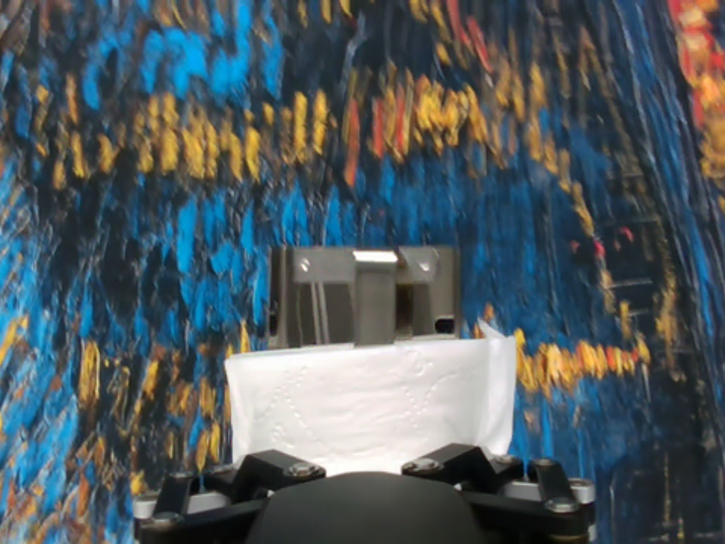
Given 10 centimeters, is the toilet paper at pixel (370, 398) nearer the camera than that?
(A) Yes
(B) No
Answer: (B)
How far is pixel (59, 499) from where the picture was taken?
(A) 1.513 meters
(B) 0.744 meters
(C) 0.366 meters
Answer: (C)
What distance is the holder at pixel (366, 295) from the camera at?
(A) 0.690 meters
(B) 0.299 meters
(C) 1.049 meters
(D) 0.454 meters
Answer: (B)
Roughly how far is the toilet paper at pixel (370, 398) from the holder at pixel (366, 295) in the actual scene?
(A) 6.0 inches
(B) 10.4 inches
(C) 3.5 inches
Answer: (C)
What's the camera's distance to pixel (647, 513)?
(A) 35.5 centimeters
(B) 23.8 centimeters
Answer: (A)
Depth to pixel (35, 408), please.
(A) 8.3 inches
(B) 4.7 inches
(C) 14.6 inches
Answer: (C)
